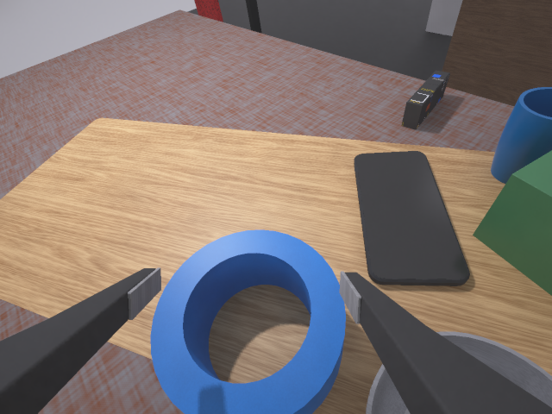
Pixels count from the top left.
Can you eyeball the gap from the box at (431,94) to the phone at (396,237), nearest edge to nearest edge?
1.8 inches.
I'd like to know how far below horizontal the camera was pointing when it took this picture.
49 degrees.
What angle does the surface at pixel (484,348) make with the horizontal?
86 degrees.
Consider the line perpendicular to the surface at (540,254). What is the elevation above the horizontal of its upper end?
0 degrees.
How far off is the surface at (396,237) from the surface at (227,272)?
5.3 inches.
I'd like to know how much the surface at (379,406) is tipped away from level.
59 degrees.
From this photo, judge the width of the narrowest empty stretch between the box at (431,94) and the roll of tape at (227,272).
8.5 inches.
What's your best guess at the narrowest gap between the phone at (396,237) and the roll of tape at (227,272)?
1.4 inches.
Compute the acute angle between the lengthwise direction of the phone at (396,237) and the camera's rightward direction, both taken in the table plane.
85 degrees.
